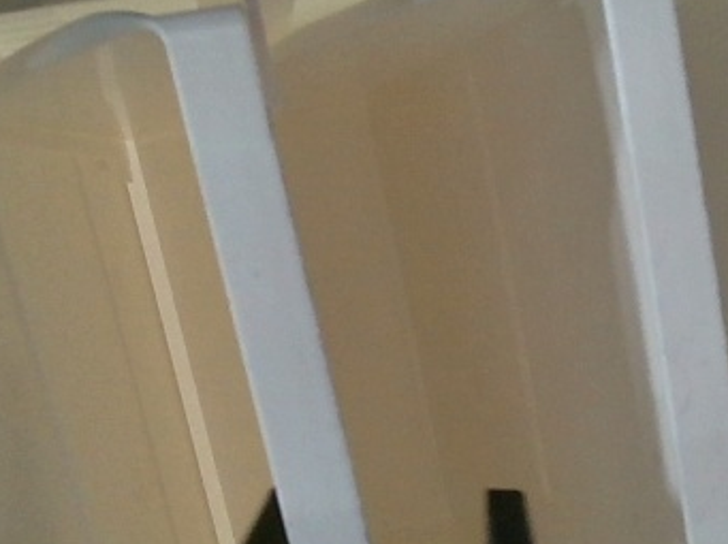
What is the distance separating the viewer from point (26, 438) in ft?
0.633

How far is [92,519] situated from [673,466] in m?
0.150

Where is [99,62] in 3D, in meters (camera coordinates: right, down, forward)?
(-0.047, -0.037, 0.150)

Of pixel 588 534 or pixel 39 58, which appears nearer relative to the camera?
pixel 39 58

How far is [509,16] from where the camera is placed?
0.532 ft

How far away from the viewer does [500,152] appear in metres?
0.189

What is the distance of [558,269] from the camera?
0.546 feet

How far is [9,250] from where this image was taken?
0.680 ft

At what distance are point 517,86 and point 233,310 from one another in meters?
0.084

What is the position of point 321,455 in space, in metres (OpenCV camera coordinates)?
(-0.006, 0.028, 0.127)

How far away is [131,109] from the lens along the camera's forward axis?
0.234 metres

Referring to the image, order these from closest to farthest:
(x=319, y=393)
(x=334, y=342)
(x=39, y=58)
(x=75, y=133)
(x=319, y=393)
(x=39, y=58)
(x=75, y=133)
(x=334, y=342)

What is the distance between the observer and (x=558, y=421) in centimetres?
18.3

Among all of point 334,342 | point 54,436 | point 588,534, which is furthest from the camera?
point 334,342

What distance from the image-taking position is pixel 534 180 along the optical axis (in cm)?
17.0

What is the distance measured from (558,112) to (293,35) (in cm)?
5.5

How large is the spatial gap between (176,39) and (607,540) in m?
0.129

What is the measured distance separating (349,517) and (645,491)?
0.058 m

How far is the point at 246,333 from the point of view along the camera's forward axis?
12.4 cm

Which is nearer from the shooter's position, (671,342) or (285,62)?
(671,342)

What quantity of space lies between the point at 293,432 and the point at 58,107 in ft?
0.418

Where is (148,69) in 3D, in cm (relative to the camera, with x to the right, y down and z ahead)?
(-3.9, -3.7, 15.3)

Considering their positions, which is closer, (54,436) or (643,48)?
(643,48)
